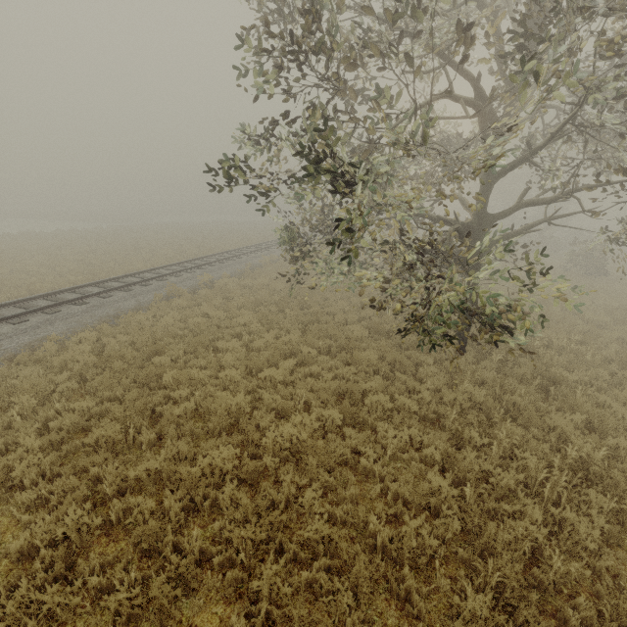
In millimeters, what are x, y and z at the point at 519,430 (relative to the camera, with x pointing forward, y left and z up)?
(6695, -4404, -2500)

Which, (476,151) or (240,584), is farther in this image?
(476,151)

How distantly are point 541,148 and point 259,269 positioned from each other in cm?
1557

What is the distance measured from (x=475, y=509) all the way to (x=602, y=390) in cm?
712

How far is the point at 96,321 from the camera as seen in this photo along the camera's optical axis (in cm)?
1153

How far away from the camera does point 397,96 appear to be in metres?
5.88

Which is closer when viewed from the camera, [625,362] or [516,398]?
[516,398]

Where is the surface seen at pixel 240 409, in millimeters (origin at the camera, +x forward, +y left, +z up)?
(7398, 1722, -2277)

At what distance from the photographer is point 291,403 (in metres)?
7.64

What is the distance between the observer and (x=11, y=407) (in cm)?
708

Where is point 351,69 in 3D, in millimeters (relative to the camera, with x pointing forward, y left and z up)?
(5387, -648, 4200)

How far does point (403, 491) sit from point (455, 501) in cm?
85

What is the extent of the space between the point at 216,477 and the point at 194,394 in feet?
9.98

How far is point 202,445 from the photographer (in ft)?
20.7

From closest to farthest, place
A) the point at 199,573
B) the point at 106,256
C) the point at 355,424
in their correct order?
the point at 199,573 → the point at 355,424 → the point at 106,256

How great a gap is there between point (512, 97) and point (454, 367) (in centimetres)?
728

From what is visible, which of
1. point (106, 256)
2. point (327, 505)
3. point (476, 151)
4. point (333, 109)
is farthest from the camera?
point (106, 256)

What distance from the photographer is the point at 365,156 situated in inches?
248

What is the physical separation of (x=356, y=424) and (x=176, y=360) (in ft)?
19.2

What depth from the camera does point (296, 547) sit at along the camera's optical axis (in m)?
4.65

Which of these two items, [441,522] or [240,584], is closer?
[240,584]

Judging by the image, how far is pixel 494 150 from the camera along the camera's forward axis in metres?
4.76

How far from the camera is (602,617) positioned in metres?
3.82
